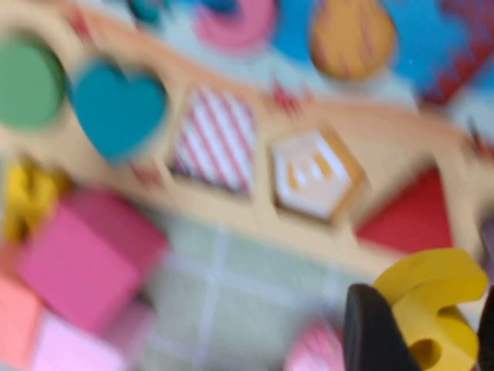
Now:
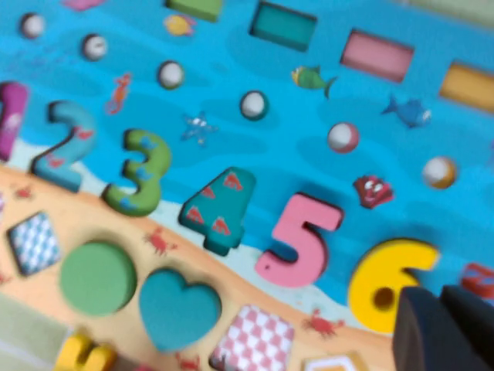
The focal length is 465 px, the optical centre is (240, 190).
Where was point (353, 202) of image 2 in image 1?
out of view
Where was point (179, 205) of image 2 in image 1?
out of view
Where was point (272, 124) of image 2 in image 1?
out of view
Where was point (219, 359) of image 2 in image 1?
[176, 158]
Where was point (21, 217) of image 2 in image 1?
out of view
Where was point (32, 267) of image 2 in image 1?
out of view
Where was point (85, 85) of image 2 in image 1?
out of view
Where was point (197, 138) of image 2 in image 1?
out of view
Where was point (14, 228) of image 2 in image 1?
out of view
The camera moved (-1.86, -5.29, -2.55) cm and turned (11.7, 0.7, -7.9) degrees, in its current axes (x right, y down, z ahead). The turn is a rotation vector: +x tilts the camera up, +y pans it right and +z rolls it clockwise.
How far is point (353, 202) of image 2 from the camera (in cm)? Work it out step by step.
Same point in image 1: out of view, so can't triangulate
Depth by eye ≈ 18.5 cm
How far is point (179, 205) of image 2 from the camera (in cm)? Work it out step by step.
Same point in image 1: out of view, so can't triangulate
Depth by eye ≈ 20.3 cm
